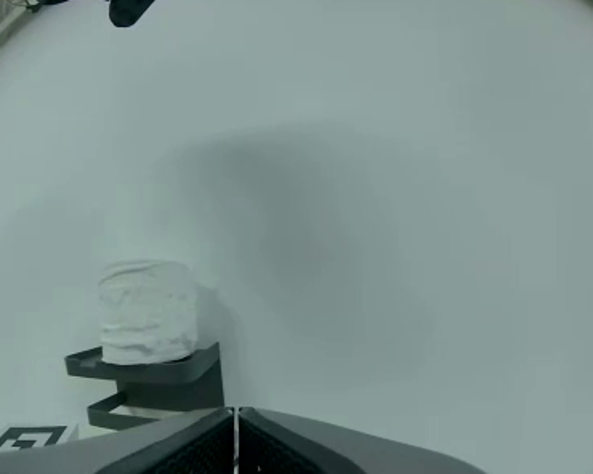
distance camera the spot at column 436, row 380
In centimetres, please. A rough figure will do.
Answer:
Approximately 25 centimetres
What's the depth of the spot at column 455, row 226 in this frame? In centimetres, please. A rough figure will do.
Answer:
Approximately 29 centimetres
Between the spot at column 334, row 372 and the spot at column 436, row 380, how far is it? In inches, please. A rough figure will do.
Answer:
Approximately 5 inches
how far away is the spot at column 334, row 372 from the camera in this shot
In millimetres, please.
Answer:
Approximately 255 millimetres
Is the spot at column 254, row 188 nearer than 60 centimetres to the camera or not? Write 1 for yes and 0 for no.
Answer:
1
